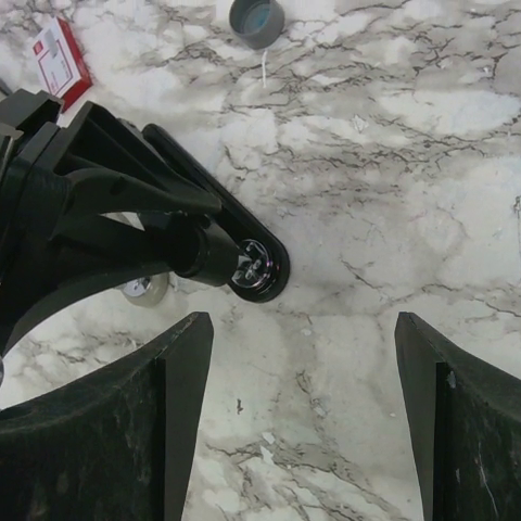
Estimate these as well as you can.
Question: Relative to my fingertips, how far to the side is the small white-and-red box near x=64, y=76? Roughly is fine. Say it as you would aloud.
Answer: Eight inches to the left.

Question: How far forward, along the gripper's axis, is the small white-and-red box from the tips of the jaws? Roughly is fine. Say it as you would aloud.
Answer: Ten inches.

